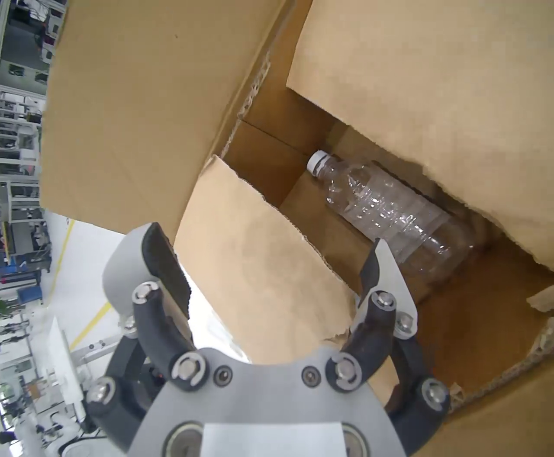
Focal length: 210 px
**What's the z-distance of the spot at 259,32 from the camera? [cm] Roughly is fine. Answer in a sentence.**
The depth is 15 cm.

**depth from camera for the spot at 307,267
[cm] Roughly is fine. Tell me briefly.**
Looks like 14 cm.

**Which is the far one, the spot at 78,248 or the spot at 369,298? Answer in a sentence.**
The spot at 78,248 is the more distant one.

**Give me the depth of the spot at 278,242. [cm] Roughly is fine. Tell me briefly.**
16 cm, roughly.

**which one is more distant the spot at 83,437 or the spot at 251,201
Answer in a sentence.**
The more distant is the spot at 83,437.

